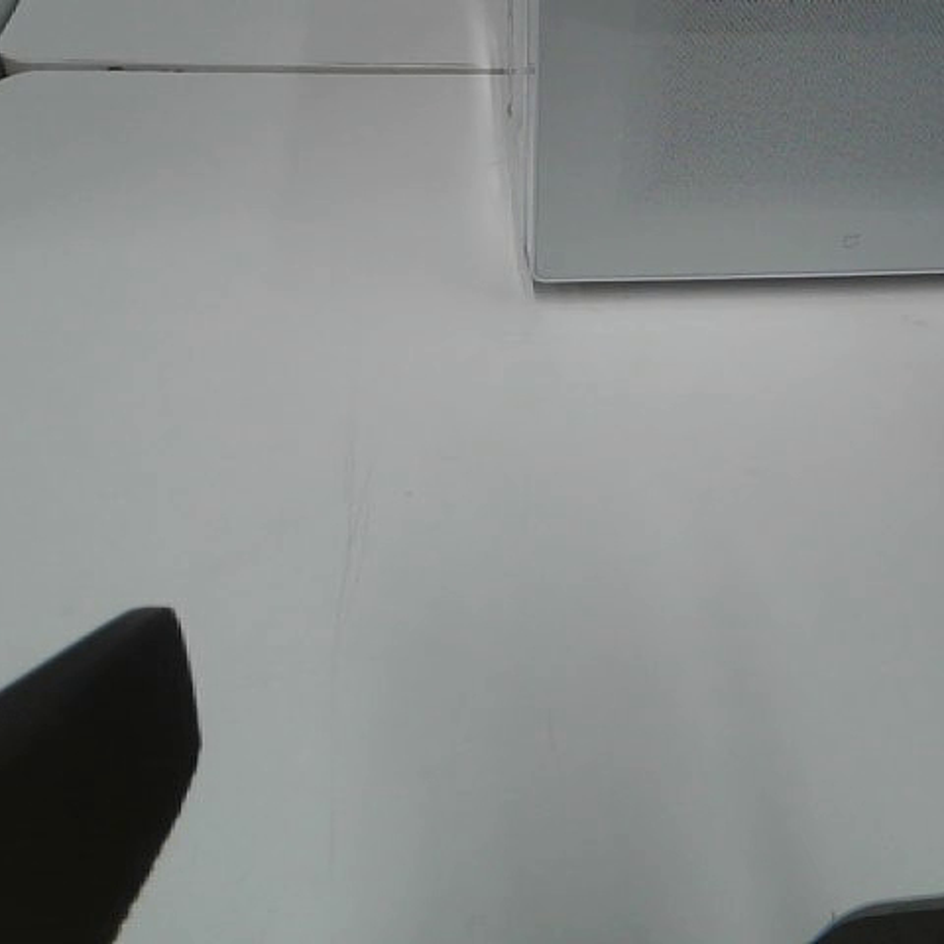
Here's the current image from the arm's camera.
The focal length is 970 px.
the microwave seen at [701, 138] approach depth from fingertips: 41.4 centimeters
fingertip aim correction toward the microwave seen at [701, 138]: Right 6.0 centimeters, up 3.5 centimeters
